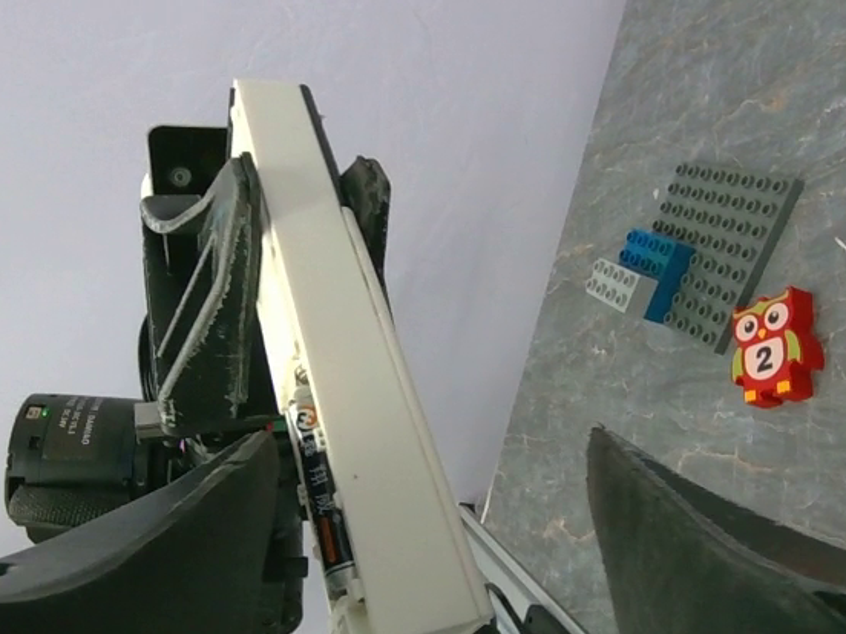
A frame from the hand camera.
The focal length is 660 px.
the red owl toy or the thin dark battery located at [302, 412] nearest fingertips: The thin dark battery.
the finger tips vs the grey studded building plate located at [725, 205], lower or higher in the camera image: Lower.
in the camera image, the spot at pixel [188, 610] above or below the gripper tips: Below.
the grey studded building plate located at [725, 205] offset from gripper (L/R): Right 218 mm.
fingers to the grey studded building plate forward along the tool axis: 325 mm.
